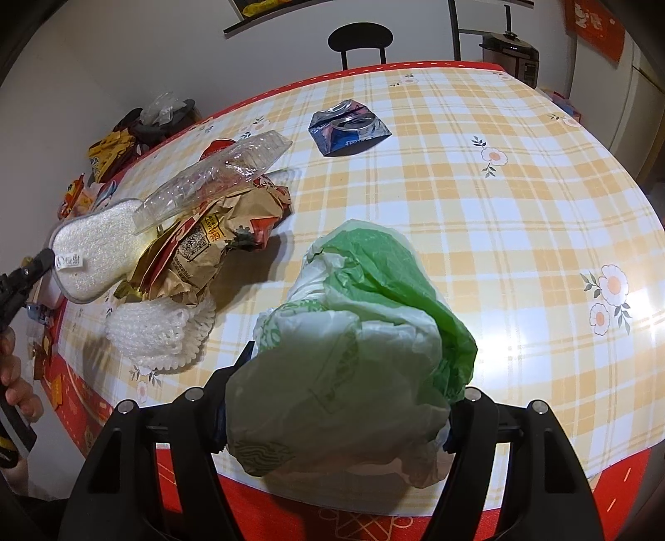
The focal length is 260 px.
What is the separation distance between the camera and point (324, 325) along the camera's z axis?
7.2 centimetres

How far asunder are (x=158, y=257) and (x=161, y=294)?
1.03 inches

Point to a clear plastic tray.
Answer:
(212, 178)

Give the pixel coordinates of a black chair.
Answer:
(359, 40)

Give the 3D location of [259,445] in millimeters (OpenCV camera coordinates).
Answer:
(-22, 52, 64)

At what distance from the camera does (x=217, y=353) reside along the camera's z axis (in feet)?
0.68

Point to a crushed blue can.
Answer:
[349, 126]

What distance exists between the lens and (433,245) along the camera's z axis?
191mm

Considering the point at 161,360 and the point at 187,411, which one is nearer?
the point at 187,411

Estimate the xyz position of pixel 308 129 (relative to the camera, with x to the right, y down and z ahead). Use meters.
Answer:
(-0.031, -0.203, 0.311)

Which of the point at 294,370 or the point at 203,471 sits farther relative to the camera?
the point at 294,370

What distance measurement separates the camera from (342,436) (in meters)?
0.07

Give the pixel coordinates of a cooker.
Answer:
[509,52]

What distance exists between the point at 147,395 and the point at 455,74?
0.66 meters

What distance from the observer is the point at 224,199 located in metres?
0.17

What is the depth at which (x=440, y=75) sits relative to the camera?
1.019ft

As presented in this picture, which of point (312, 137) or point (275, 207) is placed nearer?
point (275, 207)

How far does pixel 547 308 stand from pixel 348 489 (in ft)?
0.64

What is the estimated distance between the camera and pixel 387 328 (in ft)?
0.23

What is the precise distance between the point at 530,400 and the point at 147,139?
1431 mm

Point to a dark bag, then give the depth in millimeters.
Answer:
(137, 129), 793 millimeters

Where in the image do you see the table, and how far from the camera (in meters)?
[519, 187], 0.186 meters

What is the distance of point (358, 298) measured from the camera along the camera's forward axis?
83 millimetres
